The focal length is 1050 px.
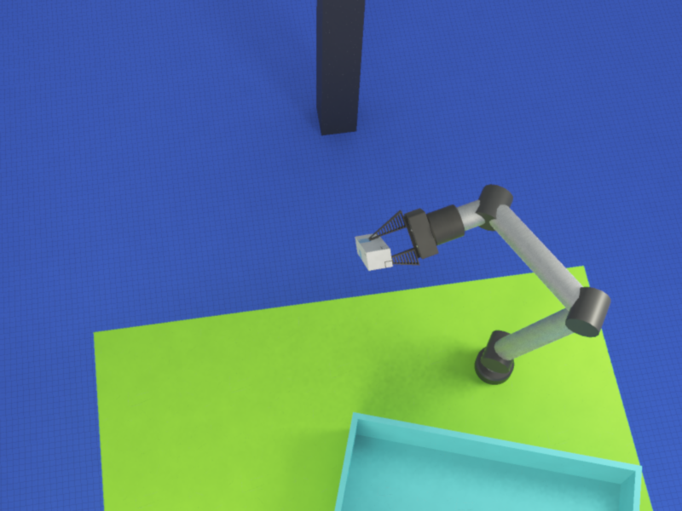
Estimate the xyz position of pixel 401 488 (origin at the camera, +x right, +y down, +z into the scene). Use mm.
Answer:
(128, 496, 2223)

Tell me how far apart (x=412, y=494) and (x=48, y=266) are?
1.495 m

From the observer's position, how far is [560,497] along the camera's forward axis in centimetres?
222.2

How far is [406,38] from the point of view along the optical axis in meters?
3.579

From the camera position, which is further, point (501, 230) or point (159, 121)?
point (159, 121)

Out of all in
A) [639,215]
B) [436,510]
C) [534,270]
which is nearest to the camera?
[534,270]

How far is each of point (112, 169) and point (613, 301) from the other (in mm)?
1618

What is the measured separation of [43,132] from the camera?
338.5 centimetres

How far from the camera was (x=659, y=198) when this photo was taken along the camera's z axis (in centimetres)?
333.1

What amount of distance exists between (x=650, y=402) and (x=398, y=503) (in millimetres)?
1140

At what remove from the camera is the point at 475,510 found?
220.7cm

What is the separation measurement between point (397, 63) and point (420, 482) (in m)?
1.728

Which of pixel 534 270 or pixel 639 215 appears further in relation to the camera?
pixel 639 215

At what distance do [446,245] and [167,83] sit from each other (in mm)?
1081

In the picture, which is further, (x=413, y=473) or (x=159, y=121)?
(x=159, y=121)

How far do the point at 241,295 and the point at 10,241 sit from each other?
0.738 metres

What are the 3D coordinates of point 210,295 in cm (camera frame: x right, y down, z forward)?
(-39.2, 12.0, 315.3)

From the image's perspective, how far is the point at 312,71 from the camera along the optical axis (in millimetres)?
3512

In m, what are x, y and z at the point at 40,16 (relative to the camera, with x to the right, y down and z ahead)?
(-1.030, -0.820, 3.584)

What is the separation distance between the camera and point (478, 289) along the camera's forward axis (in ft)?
7.973

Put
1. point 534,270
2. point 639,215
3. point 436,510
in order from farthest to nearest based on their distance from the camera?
1. point 639,215
2. point 436,510
3. point 534,270

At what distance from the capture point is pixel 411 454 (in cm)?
225.5

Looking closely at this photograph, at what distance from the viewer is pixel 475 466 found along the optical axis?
224.7 cm
